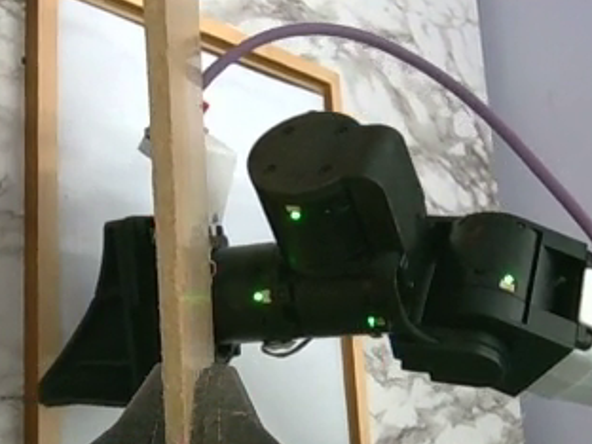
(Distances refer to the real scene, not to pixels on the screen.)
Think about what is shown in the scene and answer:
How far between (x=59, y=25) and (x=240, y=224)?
216 mm

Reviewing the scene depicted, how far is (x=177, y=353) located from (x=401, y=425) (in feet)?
2.267

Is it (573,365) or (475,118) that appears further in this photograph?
(475,118)

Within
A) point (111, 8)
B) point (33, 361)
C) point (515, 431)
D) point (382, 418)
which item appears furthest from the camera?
point (515, 431)

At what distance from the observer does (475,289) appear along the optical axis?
1.151ft

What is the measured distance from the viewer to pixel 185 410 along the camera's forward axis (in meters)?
0.104

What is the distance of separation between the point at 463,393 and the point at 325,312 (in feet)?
1.705

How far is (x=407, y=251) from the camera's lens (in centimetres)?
35.7

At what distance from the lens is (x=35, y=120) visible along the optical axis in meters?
0.514

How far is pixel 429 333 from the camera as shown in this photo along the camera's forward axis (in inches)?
14.08

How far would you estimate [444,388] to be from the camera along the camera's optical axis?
824 mm

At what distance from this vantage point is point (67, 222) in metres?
0.523

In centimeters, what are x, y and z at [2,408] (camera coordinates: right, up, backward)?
(-18.7, -11.9, -45.3)

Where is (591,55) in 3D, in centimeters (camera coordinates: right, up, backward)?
(37.4, 20.9, -100.1)

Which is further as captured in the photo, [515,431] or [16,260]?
[515,431]

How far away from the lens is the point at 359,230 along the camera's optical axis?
1.140ft

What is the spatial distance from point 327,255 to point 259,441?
0.263 m

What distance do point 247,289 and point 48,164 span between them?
20.5 cm

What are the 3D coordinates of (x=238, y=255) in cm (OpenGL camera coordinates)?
(-3.2, -1.9, -41.0)

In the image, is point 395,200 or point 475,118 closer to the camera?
point 395,200

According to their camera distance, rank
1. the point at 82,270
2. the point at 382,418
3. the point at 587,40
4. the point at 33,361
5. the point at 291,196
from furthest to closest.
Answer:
the point at 587,40, the point at 382,418, the point at 82,270, the point at 33,361, the point at 291,196

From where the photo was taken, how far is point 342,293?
1.235ft

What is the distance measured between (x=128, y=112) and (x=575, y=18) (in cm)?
68.5
